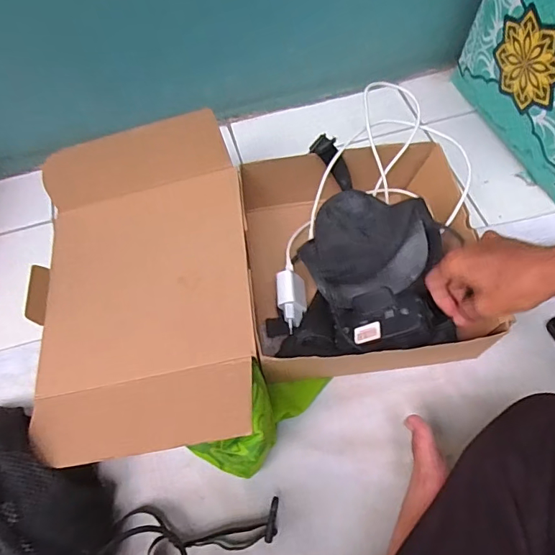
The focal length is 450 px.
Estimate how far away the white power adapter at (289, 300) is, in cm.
55.3
